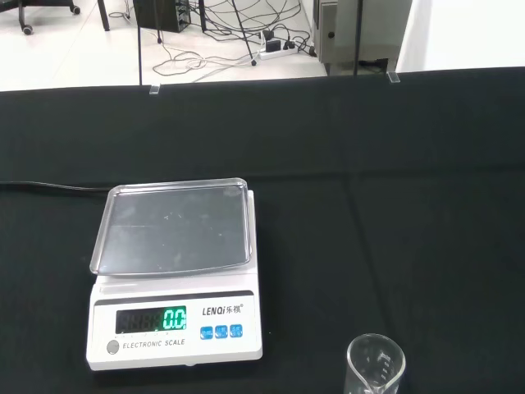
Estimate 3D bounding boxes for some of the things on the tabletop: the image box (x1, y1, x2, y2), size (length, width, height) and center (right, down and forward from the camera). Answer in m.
- white electronic scale: [86, 178, 262, 370]; [0.233, 0.189, 0.071]; [-0.100, 0.087, 0.612] m

